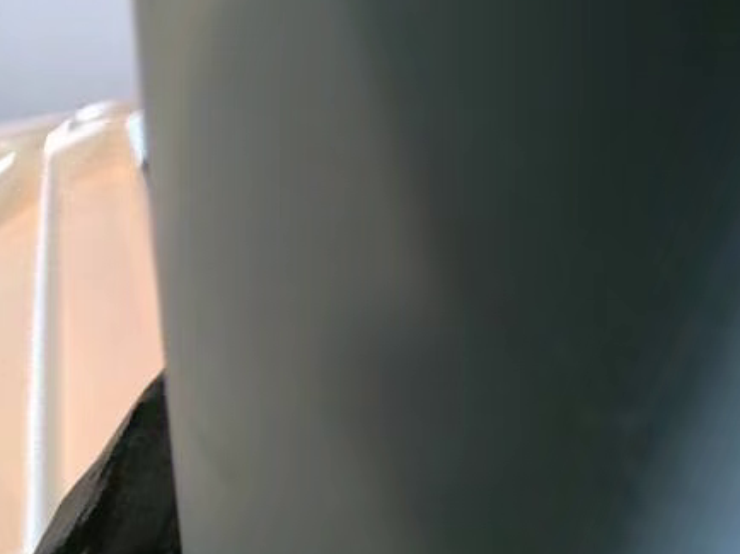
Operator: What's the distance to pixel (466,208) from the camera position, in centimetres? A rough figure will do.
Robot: Approximately 5 cm.
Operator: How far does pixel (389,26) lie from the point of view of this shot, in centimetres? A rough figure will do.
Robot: Approximately 5 cm.
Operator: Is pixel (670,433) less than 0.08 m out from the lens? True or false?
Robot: True.
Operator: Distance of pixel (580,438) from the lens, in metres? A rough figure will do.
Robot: Approximately 0.05 m.
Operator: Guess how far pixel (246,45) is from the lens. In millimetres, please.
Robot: Approximately 81 mm.
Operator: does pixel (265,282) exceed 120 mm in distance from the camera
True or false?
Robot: False.
